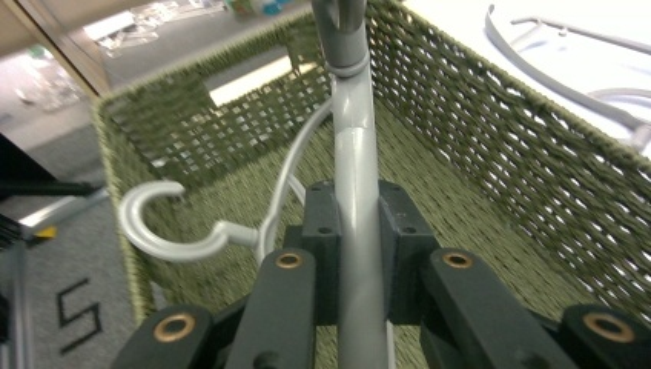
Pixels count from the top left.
<question>Is the camera more than 190 millimeters away from the spot at (441, 156)?</question>
<answer>yep</answer>
<question>Which one is farther, camera-wise: the spot at (410, 169) or the spot at (469, 291)?</question>
<answer>Probably the spot at (410, 169).</answer>
<question>which is deeper the spot at (240, 179) or the spot at (103, 305)</question>
<answer>I'd go with the spot at (103, 305).</answer>
<question>distance from camera to the spot at (447, 282)? Report lengths in millimetres.</question>
<answer>About 64 millimeters from the camera.</answer>
<question>What is the distance between the camera and the spot at (593, 53)? Report lengths in millimetres.</question>
<answer>378 millimeters, roughly.</answer>
